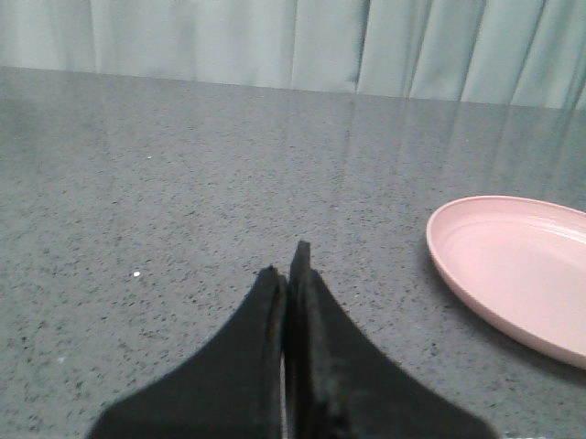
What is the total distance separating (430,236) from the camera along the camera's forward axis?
0.34 m

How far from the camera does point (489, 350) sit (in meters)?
0.28

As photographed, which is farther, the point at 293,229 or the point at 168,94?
the point at 168,94

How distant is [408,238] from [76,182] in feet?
1.01

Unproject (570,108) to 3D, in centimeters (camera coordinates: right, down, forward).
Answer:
(50.5, -16.6, 82.5)

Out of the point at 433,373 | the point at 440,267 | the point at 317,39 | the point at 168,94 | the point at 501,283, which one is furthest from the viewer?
the point at 317,39

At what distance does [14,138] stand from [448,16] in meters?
0.66

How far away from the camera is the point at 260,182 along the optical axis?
457mm

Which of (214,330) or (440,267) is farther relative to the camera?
(440,267)

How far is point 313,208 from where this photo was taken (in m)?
0.42

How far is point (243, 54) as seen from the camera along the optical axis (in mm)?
753

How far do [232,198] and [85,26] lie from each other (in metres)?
0.48

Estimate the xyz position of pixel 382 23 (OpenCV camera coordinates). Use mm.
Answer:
(144, -287, 735)

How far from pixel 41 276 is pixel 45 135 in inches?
10.34

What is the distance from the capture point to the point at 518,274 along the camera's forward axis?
34.9cm

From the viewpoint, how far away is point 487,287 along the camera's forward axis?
33.2 cm

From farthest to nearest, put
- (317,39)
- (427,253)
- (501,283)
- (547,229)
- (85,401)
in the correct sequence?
(317,39)
(547,229)
(427,253)
(501,283)
(85,401)

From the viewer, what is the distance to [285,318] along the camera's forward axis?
11.3 cm

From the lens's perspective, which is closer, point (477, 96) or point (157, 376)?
point (157, 376)

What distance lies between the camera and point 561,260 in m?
0.37

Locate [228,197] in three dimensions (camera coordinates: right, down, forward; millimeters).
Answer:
(-62, -2, 424)

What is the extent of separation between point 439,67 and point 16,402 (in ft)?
2.50

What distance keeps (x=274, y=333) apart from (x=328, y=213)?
32.1 centimetres
